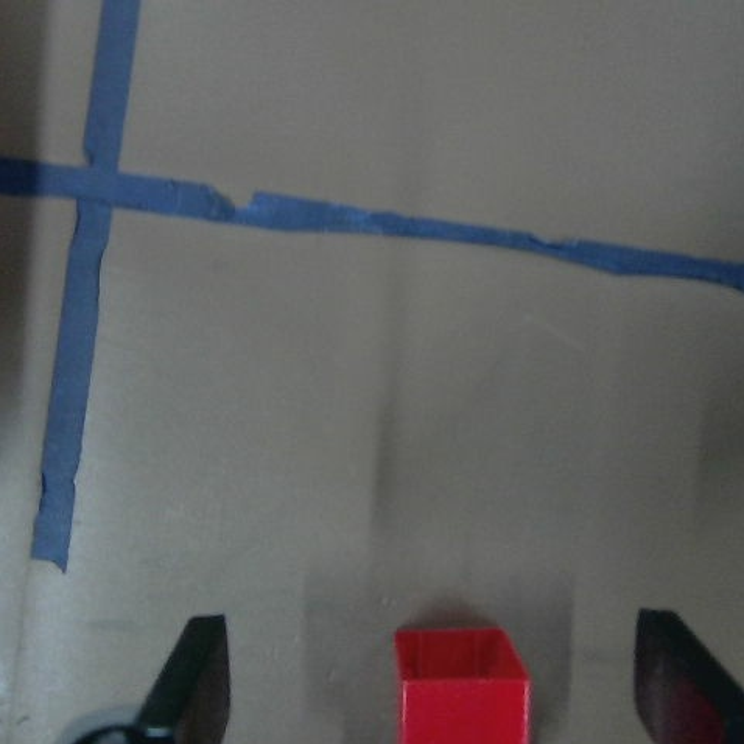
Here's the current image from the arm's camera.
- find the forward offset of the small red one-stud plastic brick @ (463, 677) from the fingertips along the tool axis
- I'd say 15 millimeters.
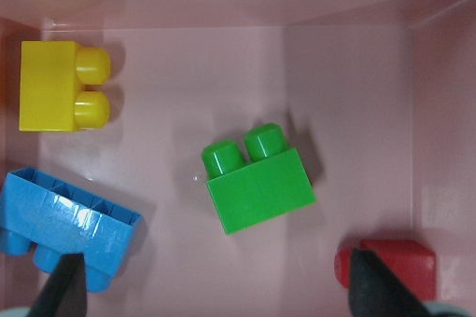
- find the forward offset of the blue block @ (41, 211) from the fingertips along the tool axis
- I'd say 131 millimeters.
